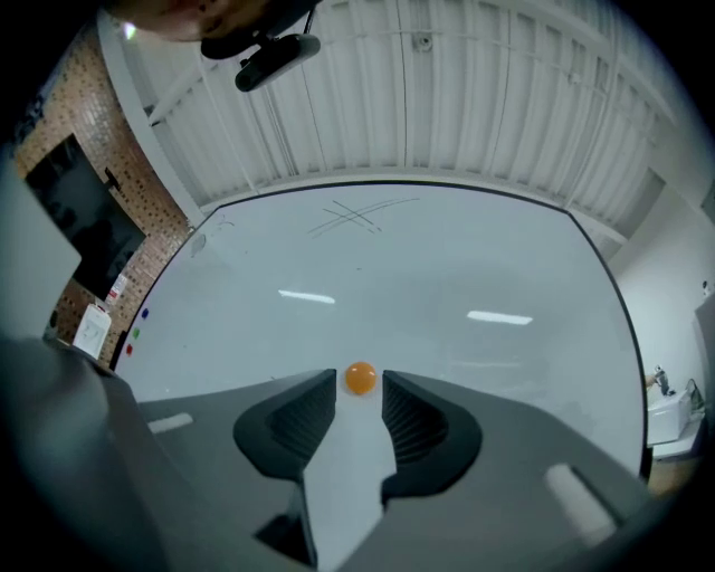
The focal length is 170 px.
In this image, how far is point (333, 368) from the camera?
16.1 centimetres

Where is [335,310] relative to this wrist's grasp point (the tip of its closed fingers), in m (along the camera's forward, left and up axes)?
(0.094, 0.021, 0.022)

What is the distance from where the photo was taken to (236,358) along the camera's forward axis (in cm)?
17.8

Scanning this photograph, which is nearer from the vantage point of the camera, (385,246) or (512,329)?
(512,329)

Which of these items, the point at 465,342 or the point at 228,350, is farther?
the point at 228,350

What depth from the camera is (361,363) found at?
15.9 centimetres

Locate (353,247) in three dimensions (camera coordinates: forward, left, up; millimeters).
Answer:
(262, 8, 58)

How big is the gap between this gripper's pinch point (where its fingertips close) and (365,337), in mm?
71

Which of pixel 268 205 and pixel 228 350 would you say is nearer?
pixel 228 350

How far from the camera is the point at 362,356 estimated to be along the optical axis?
0.164 metres

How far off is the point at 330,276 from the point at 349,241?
0.243ft

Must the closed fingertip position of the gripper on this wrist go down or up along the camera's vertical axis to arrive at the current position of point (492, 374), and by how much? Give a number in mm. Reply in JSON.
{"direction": "down", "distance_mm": 37}

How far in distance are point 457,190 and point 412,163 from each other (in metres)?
1.453

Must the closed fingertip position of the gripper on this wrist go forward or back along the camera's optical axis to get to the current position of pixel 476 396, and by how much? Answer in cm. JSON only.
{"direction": "back", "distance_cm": 4.3}

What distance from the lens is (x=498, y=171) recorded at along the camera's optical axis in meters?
1.216

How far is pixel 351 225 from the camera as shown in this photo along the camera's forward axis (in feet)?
0.983

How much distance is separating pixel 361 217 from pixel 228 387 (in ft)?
1.113

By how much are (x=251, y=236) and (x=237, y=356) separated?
273 mm

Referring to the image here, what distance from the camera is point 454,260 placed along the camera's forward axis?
0.717 feet

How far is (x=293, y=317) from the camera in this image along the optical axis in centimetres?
20.3

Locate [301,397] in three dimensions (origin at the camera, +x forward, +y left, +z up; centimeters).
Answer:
(6.2, 2.5, -4.8)

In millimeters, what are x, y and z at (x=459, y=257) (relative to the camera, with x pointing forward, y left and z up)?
(221, -146, 39)

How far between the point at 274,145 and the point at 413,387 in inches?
86.68

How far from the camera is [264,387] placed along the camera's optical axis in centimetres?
6.3

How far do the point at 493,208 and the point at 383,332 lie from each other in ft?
1.157

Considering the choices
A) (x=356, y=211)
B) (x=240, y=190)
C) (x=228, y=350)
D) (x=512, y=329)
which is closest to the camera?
(x=512, y=329)

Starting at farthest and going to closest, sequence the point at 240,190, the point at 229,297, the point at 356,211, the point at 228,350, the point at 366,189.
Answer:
the point at 240,190 > the point at 366,189 > the point at 356,211 > the point at 229,297 > the point at 228,350
